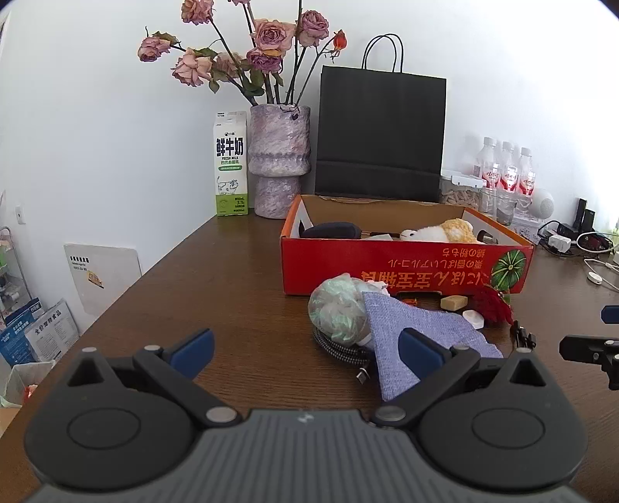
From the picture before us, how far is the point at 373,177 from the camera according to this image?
1.800 feet

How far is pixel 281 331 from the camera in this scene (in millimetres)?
282

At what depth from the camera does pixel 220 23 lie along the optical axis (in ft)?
1.70

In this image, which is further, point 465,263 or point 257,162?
point 257,162

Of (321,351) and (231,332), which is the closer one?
(321,351)

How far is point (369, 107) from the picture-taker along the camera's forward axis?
497mm

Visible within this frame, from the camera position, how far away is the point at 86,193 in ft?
2.46

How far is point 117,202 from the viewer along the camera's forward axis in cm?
75.4

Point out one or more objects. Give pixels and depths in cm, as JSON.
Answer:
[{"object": "purple cloth", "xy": [436, 320], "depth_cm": 26.7}, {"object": "milk carton", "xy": [230, 163], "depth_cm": 58.0}, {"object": "red cardboard box", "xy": [406, 263], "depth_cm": 30.5}, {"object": "black paper bag", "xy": [381, 135], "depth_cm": 51.5}]

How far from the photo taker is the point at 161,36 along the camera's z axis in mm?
389

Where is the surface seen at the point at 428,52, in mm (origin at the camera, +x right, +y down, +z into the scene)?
(286, -485, 506)

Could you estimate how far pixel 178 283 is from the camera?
14.13 inches

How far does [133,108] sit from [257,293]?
69.8cm

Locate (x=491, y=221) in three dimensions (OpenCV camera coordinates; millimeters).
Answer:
(304, -63, 403)

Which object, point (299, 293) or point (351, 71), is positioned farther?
point (351, 71)

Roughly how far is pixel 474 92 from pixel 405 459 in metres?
0.76

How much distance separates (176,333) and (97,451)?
0.823 ft

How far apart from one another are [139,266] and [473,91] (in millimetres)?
1095
